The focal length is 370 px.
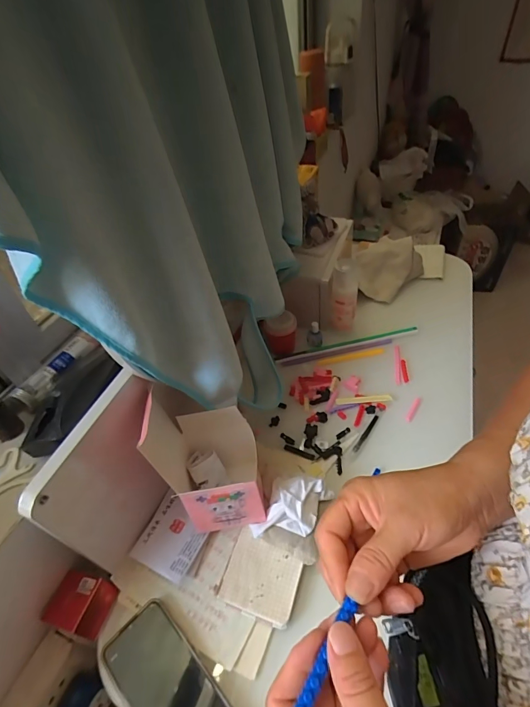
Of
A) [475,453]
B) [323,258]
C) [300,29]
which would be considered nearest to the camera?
[475,453]

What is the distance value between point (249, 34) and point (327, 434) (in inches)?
19.30

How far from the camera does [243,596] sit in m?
0.431

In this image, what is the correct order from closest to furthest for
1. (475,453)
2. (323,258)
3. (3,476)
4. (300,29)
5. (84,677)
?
(475,453), (3,476), (84,677), (323,258), (300,29)

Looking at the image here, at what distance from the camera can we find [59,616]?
0.420 metres

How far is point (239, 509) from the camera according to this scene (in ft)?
1.482

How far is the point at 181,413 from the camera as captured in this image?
1.562 ft

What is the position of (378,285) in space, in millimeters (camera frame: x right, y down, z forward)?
(246, -147, 806)

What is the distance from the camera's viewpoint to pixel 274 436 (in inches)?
23.15

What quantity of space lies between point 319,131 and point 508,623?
1089 millimetres

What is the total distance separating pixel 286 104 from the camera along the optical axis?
0.520 m

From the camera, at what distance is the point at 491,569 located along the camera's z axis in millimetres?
260

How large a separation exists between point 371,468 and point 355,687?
0.386 meters

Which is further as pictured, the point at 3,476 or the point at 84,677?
the point at 84,677

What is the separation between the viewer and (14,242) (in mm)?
211

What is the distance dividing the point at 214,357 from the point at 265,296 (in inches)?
4.77

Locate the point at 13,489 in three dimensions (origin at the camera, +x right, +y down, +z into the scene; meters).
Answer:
(-0.264, 0.142, 0.389)

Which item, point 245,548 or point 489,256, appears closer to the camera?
point 245,548

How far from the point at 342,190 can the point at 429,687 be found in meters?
1.410

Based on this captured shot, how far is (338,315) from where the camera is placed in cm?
71.0

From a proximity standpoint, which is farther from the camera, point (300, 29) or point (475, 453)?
point (300, 29)

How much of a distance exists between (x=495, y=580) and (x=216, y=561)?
1.076ft

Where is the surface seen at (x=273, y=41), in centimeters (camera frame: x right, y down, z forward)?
(0.9, -31.7, 37.7)
